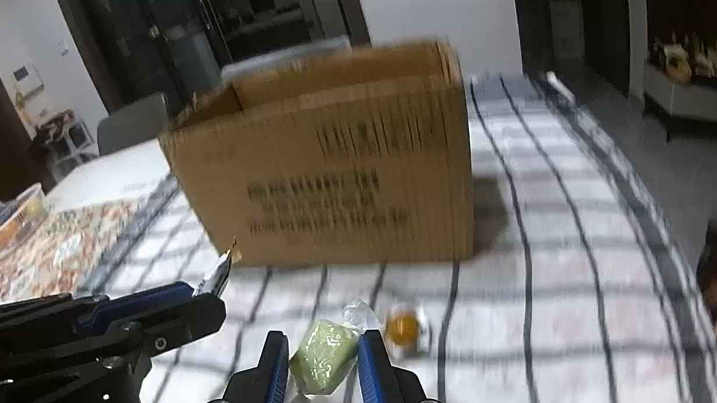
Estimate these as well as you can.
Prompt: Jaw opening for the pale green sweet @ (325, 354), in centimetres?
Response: Something like 1.9 centimetres.

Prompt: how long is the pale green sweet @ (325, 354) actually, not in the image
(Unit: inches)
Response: I'd put the pale green sweet @ (325, 354) at 1.1 inches.

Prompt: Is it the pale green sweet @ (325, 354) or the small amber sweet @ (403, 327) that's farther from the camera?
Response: The small amber sweet is deeper.

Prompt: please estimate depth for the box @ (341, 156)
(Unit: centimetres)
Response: It's 23.5 centimetres away.

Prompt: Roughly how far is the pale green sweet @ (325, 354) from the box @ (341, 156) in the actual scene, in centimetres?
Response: That's roughly 14.9 centimetres.

